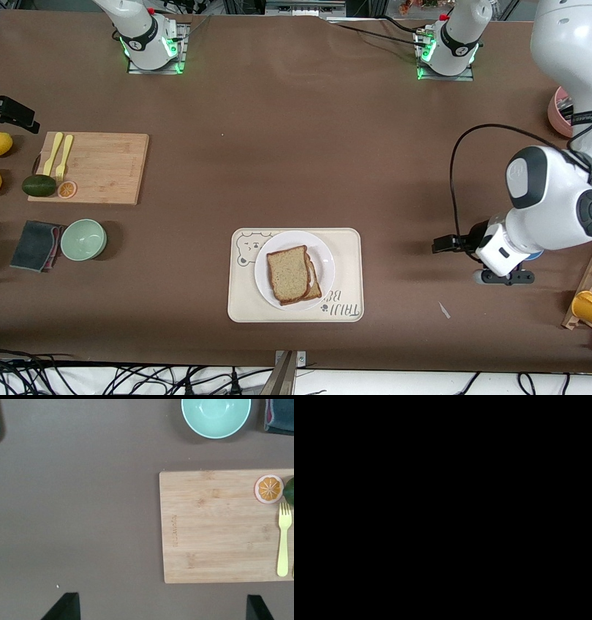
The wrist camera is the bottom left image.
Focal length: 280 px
Input: Going 800 mm along the direction the fingers point: short of the mint green bowl seen at <215, 402> still? (yes/no)
Output: no
Input: Need the vertical delta between the gripper's pointing axis and the mint green bowl seen at <215, 402> in end-effector coordinates. In mm, please.
Output: Jog 194 mm up.
Input: In camera terms, does the TCP go up or down to point at the orange slice seen at <269, 488>?
Output: Head up to aim at the orange slice seen at <269, 488>.
Input: Distance between end-effector fingertips and the wooden cutting board seen at <219, 527> (mm)?
Output: About 417 mm from the wooden cutting board seen at <219, 527>.
